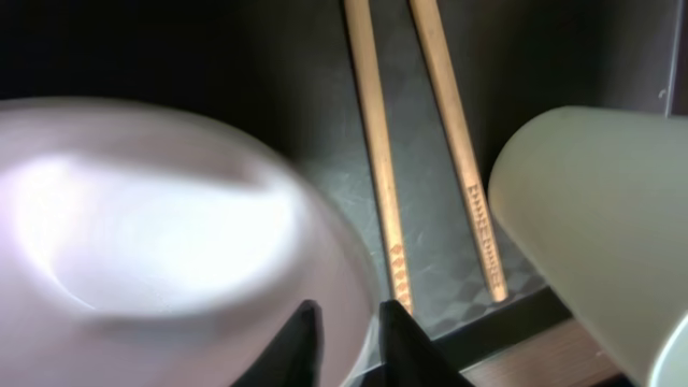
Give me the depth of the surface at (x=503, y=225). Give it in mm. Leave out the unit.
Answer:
143
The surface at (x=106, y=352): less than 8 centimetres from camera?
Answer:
No.
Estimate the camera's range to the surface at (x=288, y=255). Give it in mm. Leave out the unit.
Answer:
129
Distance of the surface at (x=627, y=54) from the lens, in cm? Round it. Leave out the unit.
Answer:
14
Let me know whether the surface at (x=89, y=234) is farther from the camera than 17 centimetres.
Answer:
No.
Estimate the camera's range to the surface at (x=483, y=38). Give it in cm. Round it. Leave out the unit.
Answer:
12
